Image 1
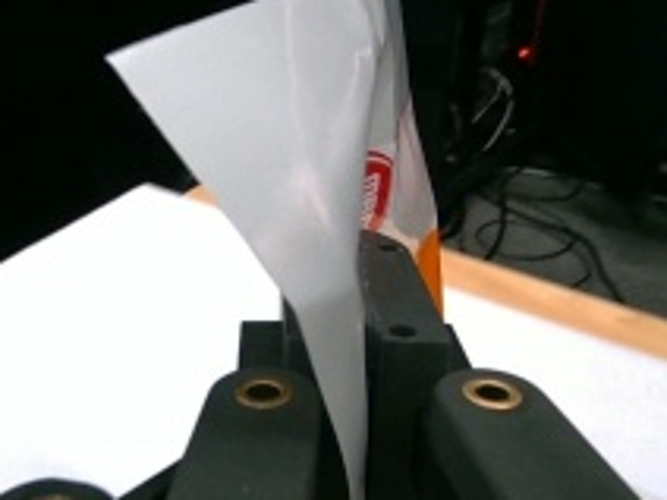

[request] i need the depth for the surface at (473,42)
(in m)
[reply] Its depth is about 1.69 m.
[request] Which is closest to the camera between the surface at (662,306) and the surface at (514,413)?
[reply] The surface at (514,413) is nearer the lens.
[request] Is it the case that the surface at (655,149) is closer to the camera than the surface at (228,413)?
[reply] no
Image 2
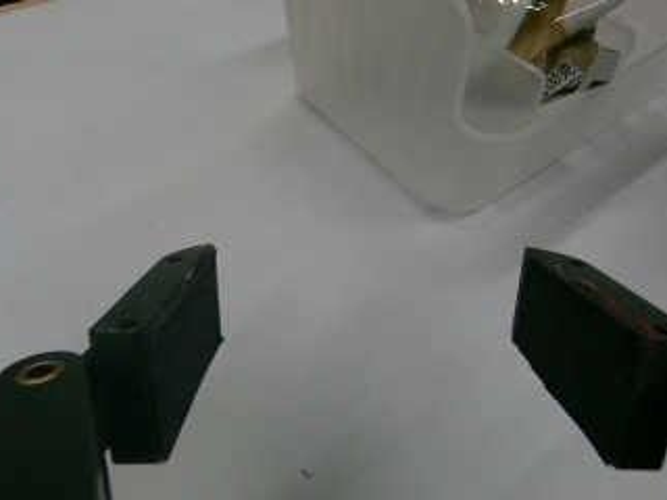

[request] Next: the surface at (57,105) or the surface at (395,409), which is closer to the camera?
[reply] The surface at (395,409), I think.
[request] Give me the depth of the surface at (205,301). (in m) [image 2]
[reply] Its depth is about 0.09 m.
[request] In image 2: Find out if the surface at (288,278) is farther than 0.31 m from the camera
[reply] no
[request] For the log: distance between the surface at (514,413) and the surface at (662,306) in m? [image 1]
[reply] About 1.52 m.
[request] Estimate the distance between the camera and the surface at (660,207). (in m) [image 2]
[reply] 0.21 m, roughly.
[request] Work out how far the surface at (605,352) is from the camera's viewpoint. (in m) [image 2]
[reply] Looks like 0.07 m.
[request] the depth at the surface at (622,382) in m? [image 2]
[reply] It's roughly 0.07 m from the lens.
